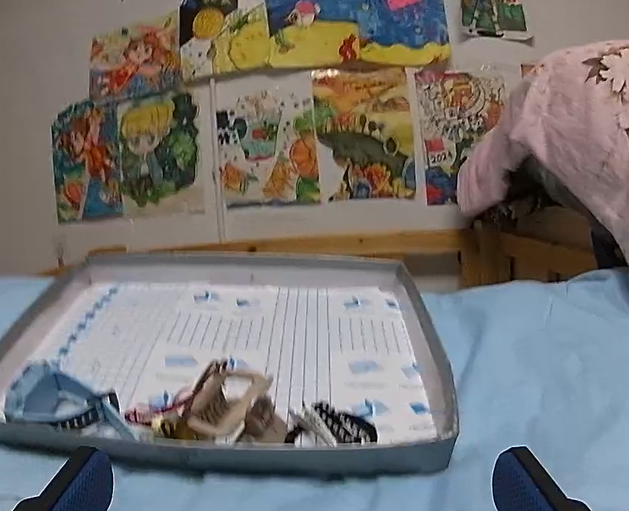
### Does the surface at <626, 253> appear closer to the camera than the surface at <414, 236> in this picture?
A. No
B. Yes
B

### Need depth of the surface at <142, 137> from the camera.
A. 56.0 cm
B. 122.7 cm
B

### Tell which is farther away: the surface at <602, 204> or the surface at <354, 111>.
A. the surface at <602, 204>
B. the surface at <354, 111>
B

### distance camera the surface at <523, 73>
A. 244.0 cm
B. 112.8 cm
B

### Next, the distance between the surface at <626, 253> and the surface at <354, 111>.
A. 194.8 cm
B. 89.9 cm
B

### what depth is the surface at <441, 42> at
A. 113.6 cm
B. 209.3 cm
A

